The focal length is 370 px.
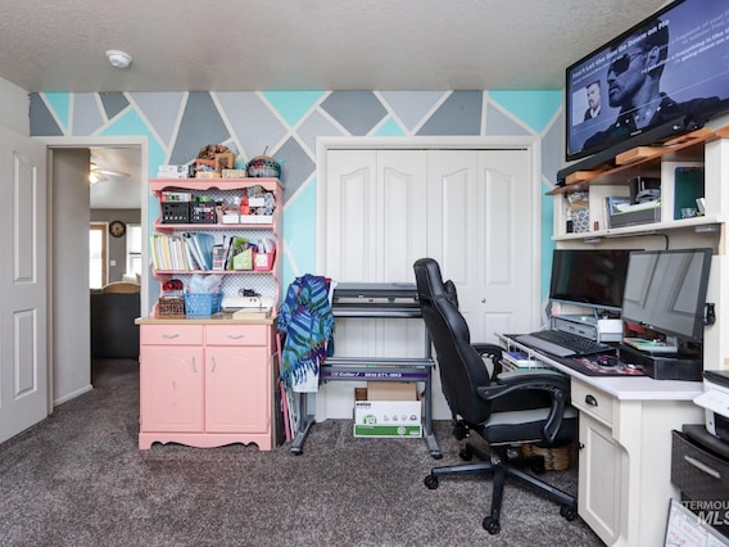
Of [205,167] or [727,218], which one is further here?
[205,167]

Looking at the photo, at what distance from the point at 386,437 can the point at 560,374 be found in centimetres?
128

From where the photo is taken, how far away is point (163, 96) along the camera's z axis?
2779 mm

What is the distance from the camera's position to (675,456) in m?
1.35

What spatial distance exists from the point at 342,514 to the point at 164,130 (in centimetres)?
281

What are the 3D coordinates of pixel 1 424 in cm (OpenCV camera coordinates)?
(-234, 97, 236)

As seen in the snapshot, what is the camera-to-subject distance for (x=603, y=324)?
190 cm

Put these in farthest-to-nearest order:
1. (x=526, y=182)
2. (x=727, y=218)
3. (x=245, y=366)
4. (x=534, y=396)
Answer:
(x=526, y=182)
(x=245, y=366)
(x=534, y=396)
(x=727, y=218)

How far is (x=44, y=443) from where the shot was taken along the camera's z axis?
238cm

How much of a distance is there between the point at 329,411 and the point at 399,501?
1.09 meters

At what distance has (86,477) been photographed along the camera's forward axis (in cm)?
202

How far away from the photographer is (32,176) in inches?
102

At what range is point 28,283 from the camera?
2.55 metres

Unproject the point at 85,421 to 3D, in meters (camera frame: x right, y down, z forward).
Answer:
(-2.06, 1.09, 2.71)

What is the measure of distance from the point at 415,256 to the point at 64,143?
2.80 m

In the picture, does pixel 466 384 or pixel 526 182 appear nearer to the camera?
pixel 466 384

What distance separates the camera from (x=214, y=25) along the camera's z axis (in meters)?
2.02

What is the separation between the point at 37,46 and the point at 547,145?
339cm

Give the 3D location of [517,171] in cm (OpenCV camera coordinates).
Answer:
(116, -77, 287)

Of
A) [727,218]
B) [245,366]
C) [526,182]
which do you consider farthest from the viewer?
[526,182]

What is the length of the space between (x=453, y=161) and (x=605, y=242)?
1161 millimetres

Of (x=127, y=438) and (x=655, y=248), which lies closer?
(x=655, y=248)

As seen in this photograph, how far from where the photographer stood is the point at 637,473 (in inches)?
54.2
